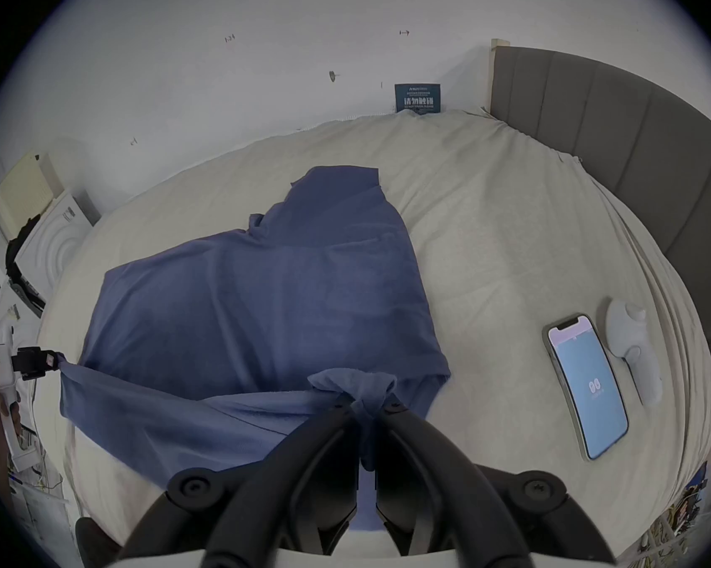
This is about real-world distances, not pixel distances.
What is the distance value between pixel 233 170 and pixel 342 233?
473 mm

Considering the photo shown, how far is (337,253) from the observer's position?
0.907 feet

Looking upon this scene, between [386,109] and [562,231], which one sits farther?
[386,109]

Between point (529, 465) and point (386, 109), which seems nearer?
point (529, 465)

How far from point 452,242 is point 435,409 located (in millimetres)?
186

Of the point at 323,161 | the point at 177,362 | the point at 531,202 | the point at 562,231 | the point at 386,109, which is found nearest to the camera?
the point at 177,362

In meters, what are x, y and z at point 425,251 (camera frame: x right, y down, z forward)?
(0.079, -0.038, 0.261)

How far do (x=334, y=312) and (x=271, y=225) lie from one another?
16.4 cm

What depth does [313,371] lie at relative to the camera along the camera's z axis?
0.656 ft

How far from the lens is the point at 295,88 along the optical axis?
684 mm

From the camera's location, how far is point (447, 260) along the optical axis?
0.250m

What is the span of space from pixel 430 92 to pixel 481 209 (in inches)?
30.38

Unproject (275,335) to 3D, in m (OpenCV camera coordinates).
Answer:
(-0.080, 0.050, 0.227)

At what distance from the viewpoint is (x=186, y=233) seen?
387mm

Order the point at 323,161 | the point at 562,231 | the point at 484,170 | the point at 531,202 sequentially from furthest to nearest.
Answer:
the point at 323,161 → the point at 484,170 → the point at 531,202 → the point at 562,231

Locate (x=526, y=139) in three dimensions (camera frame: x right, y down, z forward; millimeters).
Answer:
(436, -386, 437)

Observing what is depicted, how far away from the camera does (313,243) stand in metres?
0.293

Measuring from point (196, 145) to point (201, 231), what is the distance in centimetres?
78.0

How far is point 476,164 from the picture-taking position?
35.9 cm

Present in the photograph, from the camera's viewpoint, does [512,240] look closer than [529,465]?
No

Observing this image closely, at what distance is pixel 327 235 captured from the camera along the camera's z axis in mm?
296

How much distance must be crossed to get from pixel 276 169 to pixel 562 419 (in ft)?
2.076

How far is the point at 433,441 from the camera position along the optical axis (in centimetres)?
6.3
